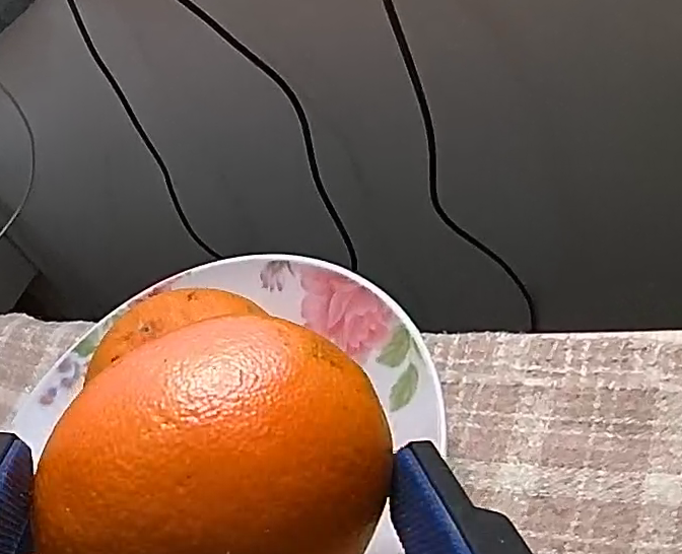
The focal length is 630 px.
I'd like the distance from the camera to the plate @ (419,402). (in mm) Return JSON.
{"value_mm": 175}
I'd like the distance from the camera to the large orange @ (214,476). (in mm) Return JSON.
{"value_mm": 91}
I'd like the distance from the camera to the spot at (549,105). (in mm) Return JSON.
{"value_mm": 285}
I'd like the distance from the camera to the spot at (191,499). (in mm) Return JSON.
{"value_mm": 89}
